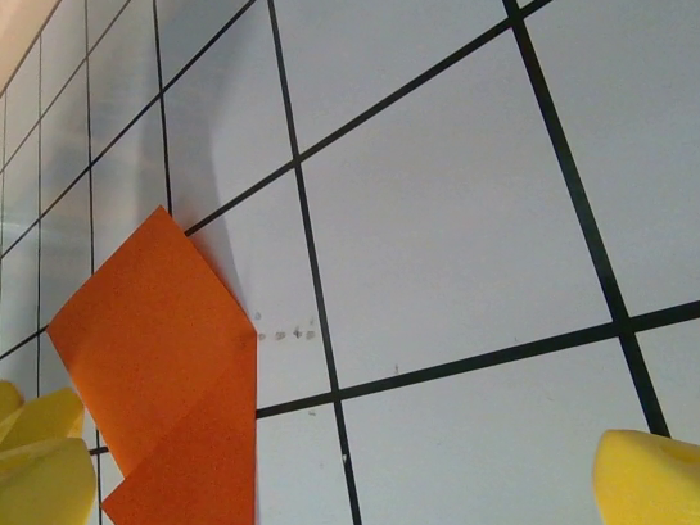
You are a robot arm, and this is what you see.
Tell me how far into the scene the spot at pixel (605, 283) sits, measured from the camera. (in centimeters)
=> The camera is 13.6 cm from the spot at pixel (605, 283).
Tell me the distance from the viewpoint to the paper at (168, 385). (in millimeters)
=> Its depth is about 235 mm.
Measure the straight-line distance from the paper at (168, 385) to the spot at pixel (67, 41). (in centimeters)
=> Approximately 35.2 cm.
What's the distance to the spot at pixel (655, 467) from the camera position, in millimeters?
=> Estimated at 76 mm.
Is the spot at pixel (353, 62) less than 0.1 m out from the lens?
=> No
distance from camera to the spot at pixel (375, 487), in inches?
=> Roughly 6.8 in from the viewpoint.
